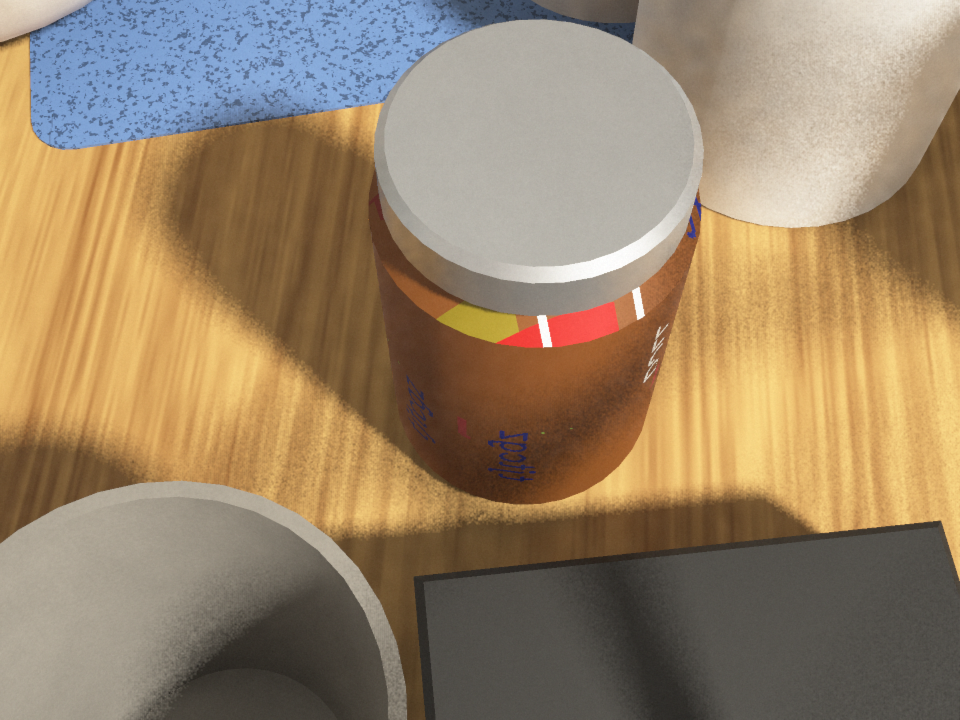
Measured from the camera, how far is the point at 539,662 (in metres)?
0.23

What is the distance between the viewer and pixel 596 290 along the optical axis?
0.20 m

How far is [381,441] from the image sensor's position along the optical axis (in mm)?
295

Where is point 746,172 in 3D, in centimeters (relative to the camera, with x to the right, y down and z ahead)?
(7.0, -4.9, 30.7)

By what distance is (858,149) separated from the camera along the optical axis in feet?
0.97

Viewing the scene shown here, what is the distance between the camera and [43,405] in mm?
300

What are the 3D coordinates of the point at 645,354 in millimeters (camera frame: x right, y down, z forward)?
(33, -1, 232)

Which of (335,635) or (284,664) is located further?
(284,664)

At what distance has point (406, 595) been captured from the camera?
0.907 ft

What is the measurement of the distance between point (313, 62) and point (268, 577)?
18.5 centimetres

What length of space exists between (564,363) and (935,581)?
8.9 centimetres

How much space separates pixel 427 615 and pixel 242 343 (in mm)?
109

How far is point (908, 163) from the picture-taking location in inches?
12.39

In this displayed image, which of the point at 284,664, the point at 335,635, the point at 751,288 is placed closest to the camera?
the point at 335,635

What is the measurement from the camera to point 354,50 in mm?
354

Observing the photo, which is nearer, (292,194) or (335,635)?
(335,635)

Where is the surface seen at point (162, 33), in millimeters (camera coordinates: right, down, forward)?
(-98, -100, 358)

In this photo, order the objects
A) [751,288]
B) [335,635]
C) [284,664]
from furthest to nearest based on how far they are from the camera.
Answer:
1. [751,288]
2. [284,664]
3. [335,635]

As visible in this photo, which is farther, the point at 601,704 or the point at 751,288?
the point at 751,288

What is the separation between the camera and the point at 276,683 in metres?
0.26

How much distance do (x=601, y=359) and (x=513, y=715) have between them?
0.07 m

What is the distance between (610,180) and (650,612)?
0.09 metres

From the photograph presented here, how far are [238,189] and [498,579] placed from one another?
15.3cm
